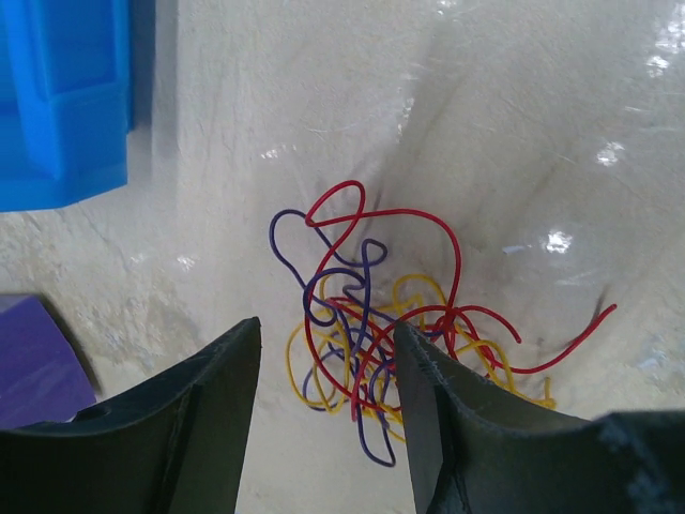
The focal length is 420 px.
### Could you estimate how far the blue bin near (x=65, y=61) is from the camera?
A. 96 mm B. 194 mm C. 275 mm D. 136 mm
D

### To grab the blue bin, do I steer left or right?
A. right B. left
B

